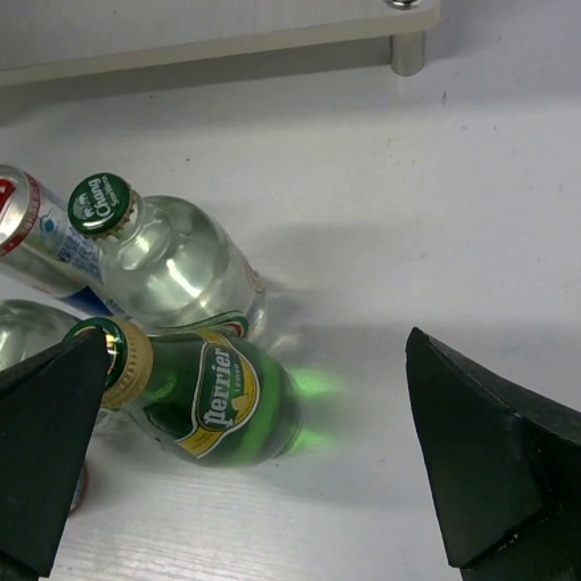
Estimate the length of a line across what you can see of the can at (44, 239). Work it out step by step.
Physical size ≈ 4.9 cm
Opposite edges: (25, 282), (62, 204)
Apparent size = √((62 − 25)² + (282 − 204)²) = 86 px
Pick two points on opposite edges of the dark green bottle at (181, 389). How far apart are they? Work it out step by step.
Physical size ≈ 5.0 cm
Opposite edges: (175, 452), (188, 333)
Apparent size = √((188 − 175)² + (452 − 333)²) = 120 px
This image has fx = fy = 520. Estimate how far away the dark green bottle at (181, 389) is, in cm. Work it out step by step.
Depth = focal length × physical size / apparent size = 520 × 5.0 / 120 = 21.7 cm
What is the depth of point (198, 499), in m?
0.322
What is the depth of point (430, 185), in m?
0.352
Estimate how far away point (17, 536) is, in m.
0.100
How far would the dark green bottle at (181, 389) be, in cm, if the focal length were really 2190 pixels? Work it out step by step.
Depth = focal length × physical size / apparent size = 2190 × 5.0 / 120 = 91.2 cm
